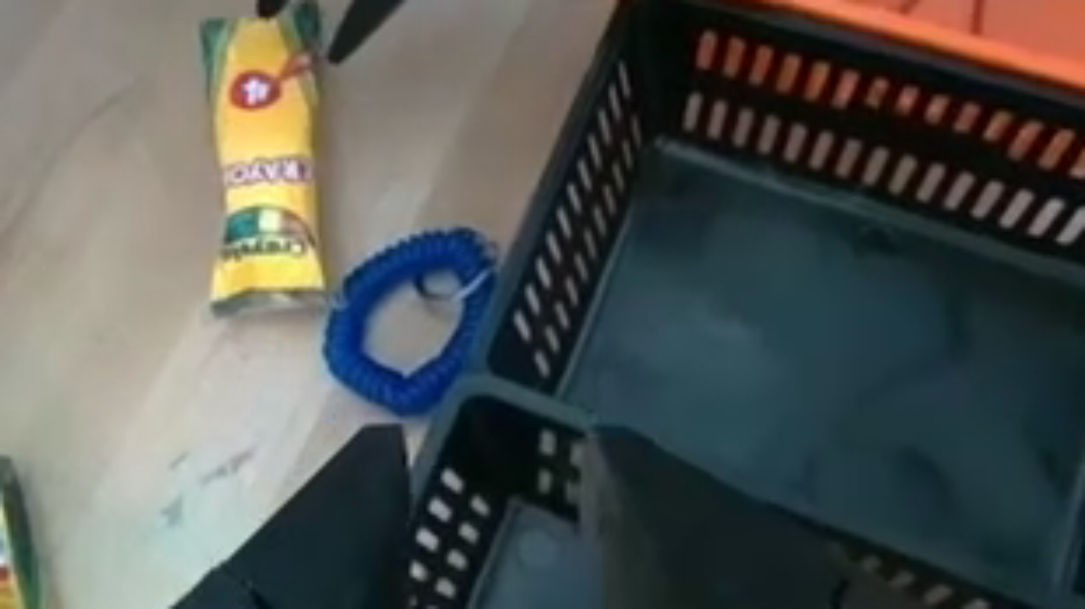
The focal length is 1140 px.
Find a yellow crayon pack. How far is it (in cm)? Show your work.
Pixel: (260, 50)
Opposite edges: (217, 160), (312, 158)
Apparent size = √((312 − 217)² + (160 − 158)²) = 95 px
Real size ≈ 2.6 cm
Distance from the camera = focal length × real size ÷ apparent size = 1140 × 2.6 ÷ 95 = 31.2 cm
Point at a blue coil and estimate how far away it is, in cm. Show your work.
Pixel: (456, 253)
Opposite edges: (374, 402), (440, 232)
Apparent size = √((440 − 374)² + (402 − 232)²) = 182 px
Real size ≈ 5.0 cm
Distance from the camera = focal length × real size ÷ apparent size = 1140 × 5.0 ÷ 182 = 31.3 cm
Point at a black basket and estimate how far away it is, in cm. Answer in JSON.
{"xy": [915, 278], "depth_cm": 29.0}
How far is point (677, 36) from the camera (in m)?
0.282
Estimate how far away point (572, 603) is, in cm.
27.1
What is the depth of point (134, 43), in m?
0.359
